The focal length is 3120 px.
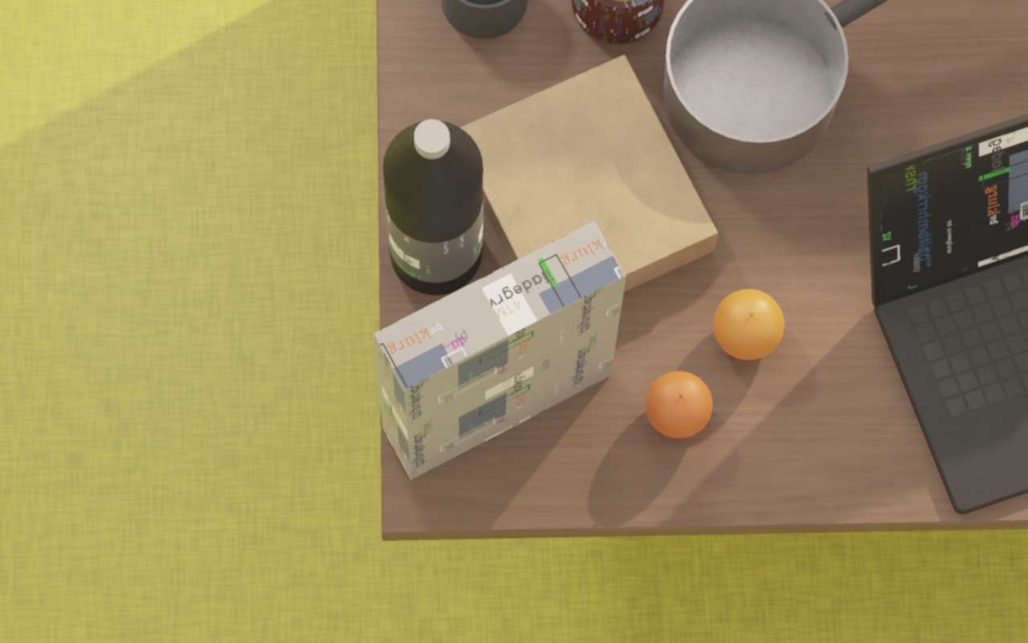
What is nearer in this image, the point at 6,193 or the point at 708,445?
the point at 708,445

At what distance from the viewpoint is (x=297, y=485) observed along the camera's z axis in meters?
3.54

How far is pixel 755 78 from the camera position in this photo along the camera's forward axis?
9.850ft

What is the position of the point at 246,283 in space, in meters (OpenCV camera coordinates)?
(-0.309, -0.044, 3.604)

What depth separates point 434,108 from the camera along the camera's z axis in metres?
2.99

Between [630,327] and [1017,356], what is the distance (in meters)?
0.36

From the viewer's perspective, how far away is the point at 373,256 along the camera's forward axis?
3616 mm

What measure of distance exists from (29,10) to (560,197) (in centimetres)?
103.2

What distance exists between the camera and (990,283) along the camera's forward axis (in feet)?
9.63

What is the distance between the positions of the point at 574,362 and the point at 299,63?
0.99 metres

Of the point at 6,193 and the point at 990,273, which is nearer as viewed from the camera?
the point at 990,273

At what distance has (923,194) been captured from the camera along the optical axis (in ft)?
9.26

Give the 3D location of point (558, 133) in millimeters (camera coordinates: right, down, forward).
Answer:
(42, -176, 2931)

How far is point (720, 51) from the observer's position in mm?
3010

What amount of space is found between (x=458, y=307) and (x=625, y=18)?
0.46 meters

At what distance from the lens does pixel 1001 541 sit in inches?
138.83
